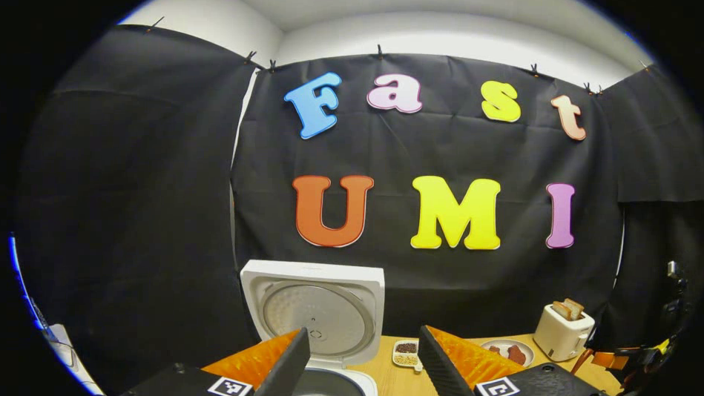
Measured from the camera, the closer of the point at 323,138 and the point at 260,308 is the point at 260,308.
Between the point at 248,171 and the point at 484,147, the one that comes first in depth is the point at 484,147.
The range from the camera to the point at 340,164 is 91.4 centimetres.
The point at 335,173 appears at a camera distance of 91.1 centimetres.
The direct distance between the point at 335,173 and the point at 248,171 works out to 38.3 centimetres.
